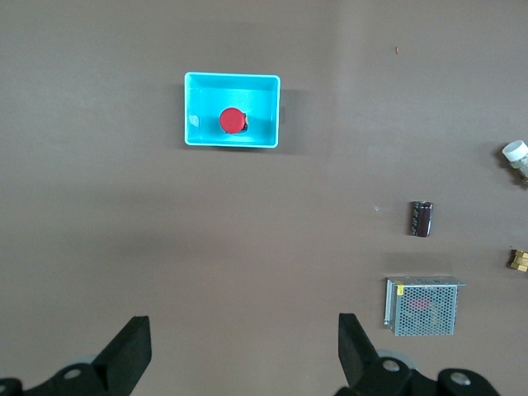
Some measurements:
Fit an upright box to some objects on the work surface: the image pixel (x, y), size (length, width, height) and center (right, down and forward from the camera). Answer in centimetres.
black cylindrical capacitor: [421, 223]; [5.9, 2.6, 2.7]; [28.1, 3.7, 57.0] cm
metal power supply: [421, 305]; [12.7, 10.6, 3.7]; [28.9, 19.8, 58.7] cm

